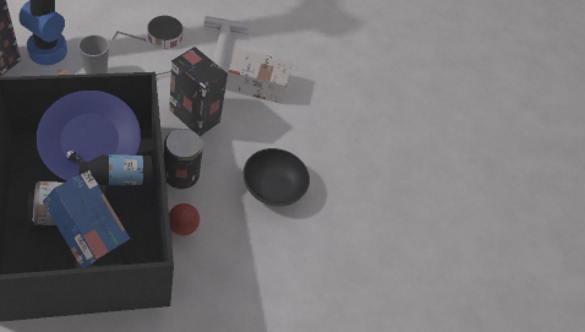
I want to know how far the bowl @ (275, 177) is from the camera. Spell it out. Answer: one hundred nineteen centimetres
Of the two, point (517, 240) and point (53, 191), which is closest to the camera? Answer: point (53, 191)
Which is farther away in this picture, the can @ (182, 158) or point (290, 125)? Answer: point (290, 125)
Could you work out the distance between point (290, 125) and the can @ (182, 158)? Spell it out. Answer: thirty-two centimetres
